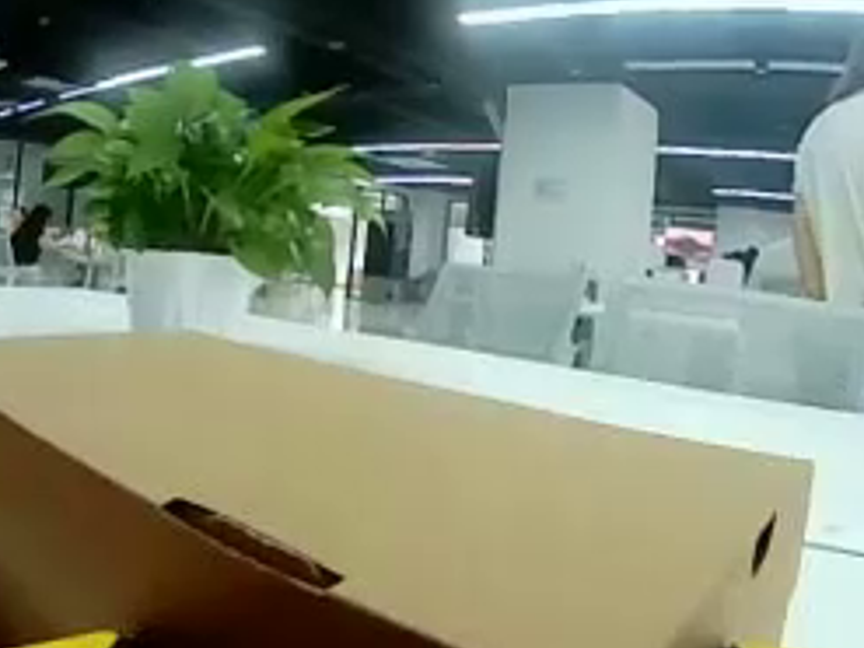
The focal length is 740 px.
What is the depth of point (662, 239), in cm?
477.7
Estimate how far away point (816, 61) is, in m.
3.885
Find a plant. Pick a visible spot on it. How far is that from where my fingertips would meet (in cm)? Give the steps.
Where the fingertips would meet: pixel (448, 625), depth: about 12.8 cm
Plant: pixel (187, 173), depth: about 69.2 cm
Forward = object depth - fingertip depth = 69.2 - 12.8 = 56.4 cm
Right of the fingertips: about -20.7 cm
Down from the fingertips: about -20.3 cm
Straight-line distance = sqrt(forward^2 + right^2 + down^2) = sqrt(56.4^2 + (-20.7)^2 + (-20.3)^2) = 63.4 cm
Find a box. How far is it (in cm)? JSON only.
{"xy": [428, 618], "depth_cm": 8.1}
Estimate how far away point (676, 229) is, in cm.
474.9
